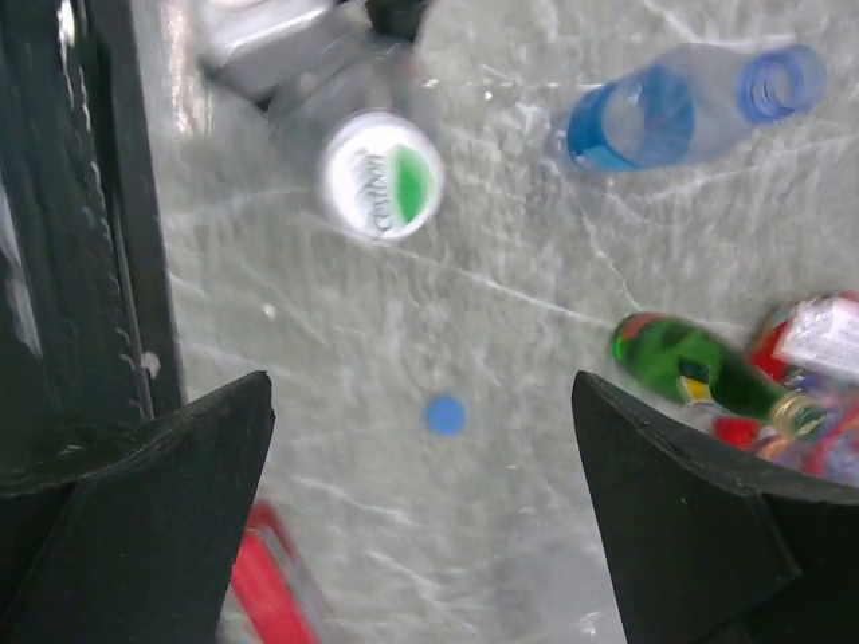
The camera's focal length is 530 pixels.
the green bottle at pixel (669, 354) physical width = 1.9 inches
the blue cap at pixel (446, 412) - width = 1.4 inches
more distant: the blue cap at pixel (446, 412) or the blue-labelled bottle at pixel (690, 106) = the blue cap
